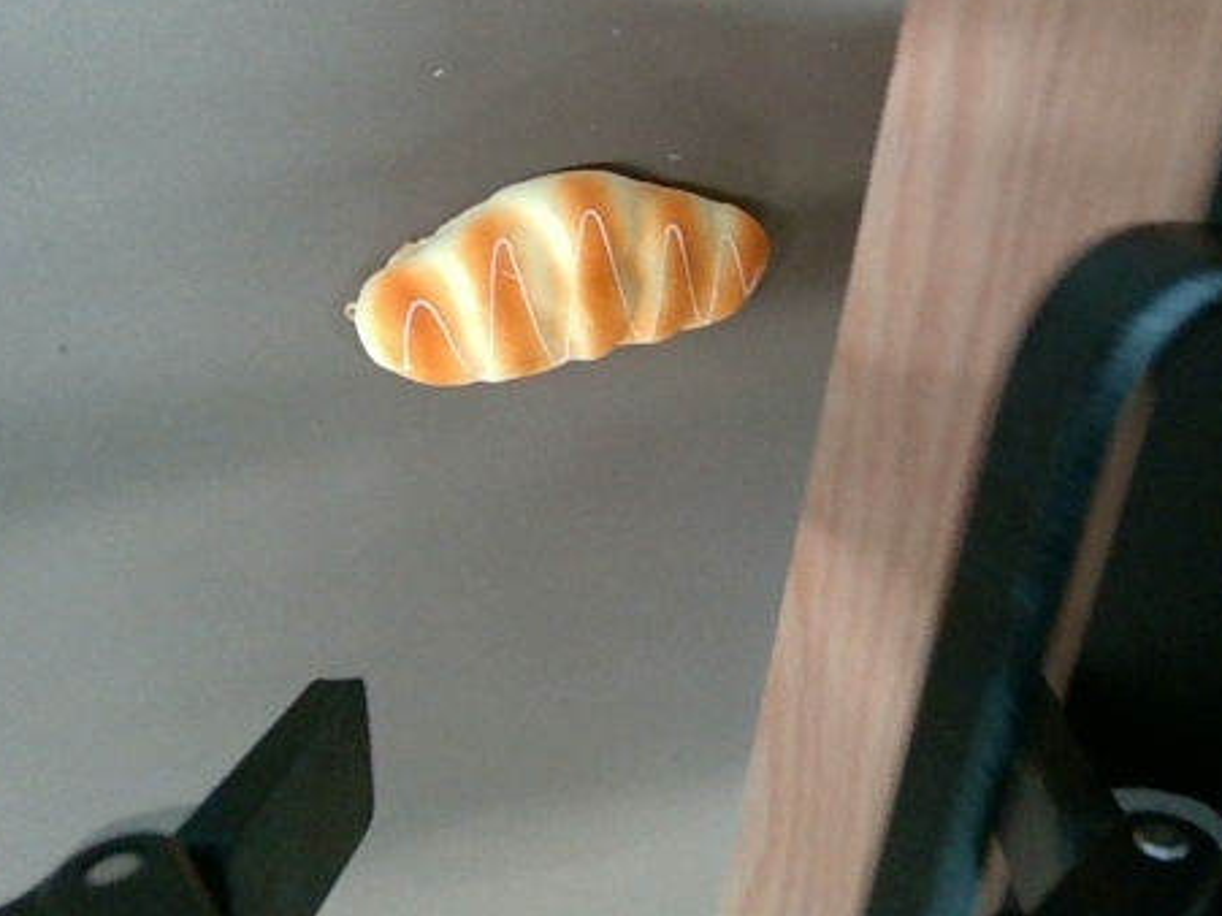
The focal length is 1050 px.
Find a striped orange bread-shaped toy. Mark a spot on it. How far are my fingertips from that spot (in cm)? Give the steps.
Where the fingertips would meet: pixel (672, 641), depth ≈ 16.3 cm
Striped orange bread-shaped toy: pixel (570, 264), depth ≈ 32.0 cm
Forward = object depth - fingertip depth = 32.0 - 16.3 = 15.7 cm
Right of the fingertips ≈ -4.3 cm
Down from the fingertips ≈ -6.5 cm
Total distance = √(forward² + right² + down²) = √(15.7² + (-4.3)² + (-6.5)²) = 17.5 cm
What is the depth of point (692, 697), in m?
0.443
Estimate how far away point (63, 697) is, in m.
0.341
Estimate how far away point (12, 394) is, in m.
0.307
